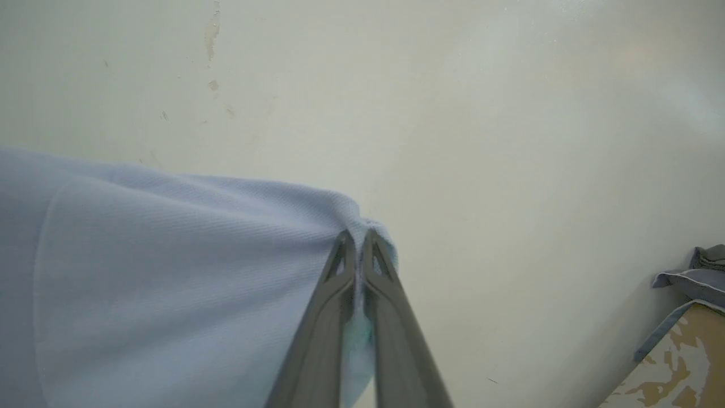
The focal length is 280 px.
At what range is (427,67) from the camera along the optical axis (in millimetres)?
504

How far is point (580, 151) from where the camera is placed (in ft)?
1.696

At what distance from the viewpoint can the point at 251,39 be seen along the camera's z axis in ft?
1.542

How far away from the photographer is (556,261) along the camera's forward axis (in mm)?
562

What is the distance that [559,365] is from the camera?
23.55 inches

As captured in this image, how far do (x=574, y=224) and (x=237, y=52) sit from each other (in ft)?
2.336

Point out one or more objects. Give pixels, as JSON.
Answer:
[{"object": "mottled tan ledge", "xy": [680, 368]}, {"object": "grey cloth", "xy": [697, 272]}]

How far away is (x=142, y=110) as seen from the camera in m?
0.455

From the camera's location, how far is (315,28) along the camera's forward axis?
1.572ft

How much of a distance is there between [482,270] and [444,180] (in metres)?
0.196

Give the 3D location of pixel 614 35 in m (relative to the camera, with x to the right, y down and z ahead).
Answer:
(0.440, -0.290, 0.459)

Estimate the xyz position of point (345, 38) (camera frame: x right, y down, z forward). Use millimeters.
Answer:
(-27, -289, 486)

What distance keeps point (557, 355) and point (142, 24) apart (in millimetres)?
1020

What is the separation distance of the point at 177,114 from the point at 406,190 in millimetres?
419

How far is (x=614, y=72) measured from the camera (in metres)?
0.464

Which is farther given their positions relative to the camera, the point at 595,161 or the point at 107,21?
the point at 595,161
